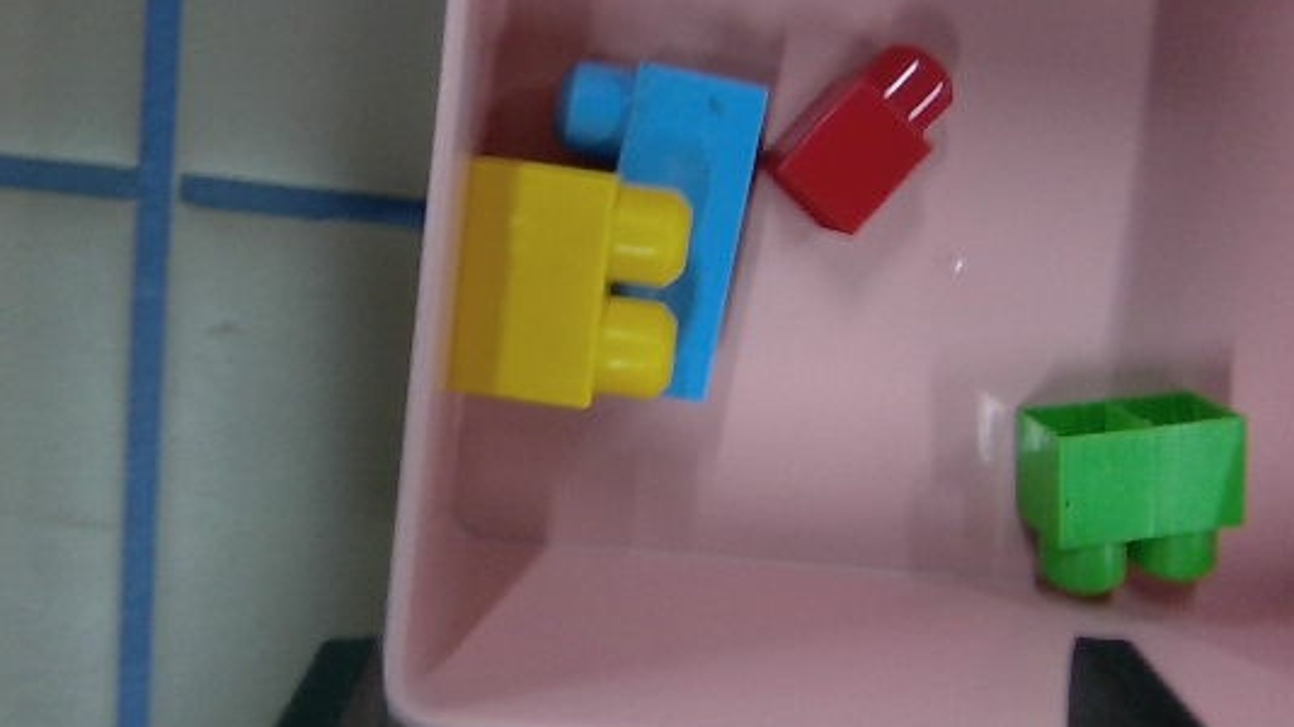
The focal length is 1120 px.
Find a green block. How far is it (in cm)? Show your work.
Position in the image: (1137, 476)
Endpoints: (1125, 400), (1141, 566)
Span in pixels = sqrt((1141 - 1125)^2 + (566 - 400)^2) = 167 px
True span: about 5.6 cm
Depth = focal length * true span / span in pixels = 1120 * 5.6 / 167 = 37.6 cm
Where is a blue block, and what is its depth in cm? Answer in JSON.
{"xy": [679, 127], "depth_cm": 32.9}
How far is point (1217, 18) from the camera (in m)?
0.38
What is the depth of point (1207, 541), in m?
0.37
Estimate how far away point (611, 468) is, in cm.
36.9
